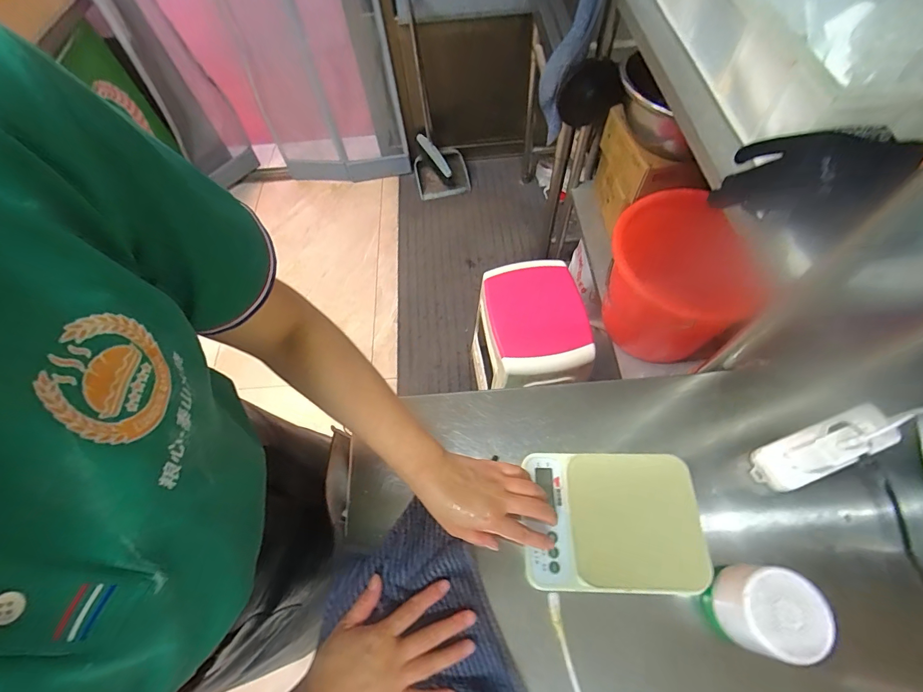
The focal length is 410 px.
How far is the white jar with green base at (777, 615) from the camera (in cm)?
40.7
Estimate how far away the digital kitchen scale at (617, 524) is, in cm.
45.5
